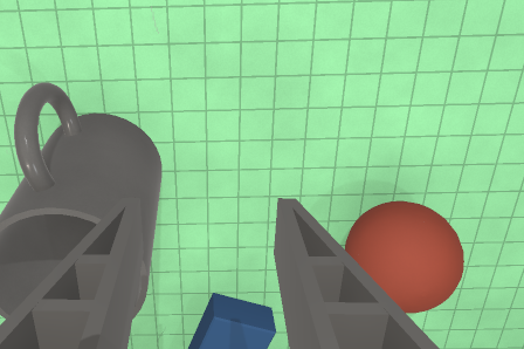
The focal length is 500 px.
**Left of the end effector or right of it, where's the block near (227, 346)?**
Right.

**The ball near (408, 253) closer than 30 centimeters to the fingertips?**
Yes.

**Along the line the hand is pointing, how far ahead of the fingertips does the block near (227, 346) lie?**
14.2 centimeters.

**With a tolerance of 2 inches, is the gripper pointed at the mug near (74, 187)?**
No.

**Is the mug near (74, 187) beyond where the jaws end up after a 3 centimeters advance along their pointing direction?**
Yes.

